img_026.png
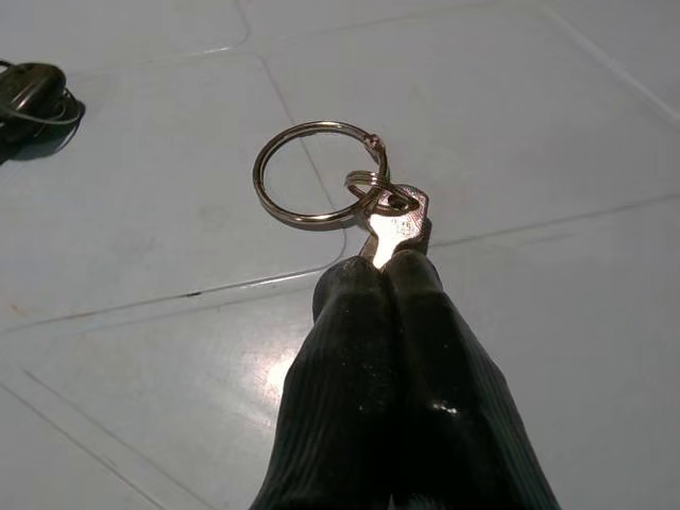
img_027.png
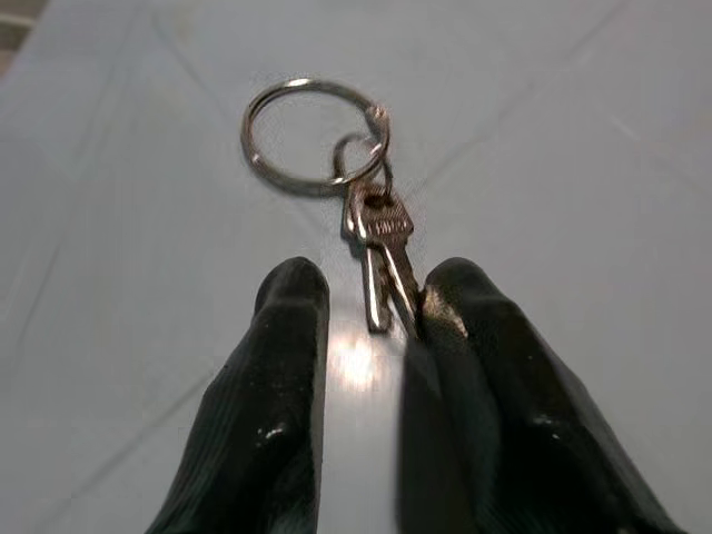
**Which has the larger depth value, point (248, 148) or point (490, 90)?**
Point (490, 90)

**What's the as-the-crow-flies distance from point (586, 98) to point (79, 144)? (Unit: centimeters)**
16.0 centimetres

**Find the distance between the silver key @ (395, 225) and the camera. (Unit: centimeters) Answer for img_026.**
12.6 centimetres

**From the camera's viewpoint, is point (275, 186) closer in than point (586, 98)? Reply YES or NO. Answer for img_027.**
YES

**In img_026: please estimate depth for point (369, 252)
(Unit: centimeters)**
12.3 centimetres

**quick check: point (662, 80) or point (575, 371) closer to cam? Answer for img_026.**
Point (575, 371)

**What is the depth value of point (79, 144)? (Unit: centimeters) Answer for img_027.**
12.0 centimetres

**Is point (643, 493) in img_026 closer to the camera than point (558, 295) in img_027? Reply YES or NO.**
YES

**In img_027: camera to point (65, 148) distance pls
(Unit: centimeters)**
11.8 centimetres

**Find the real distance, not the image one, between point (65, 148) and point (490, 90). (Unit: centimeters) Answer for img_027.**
12.8 centimetres

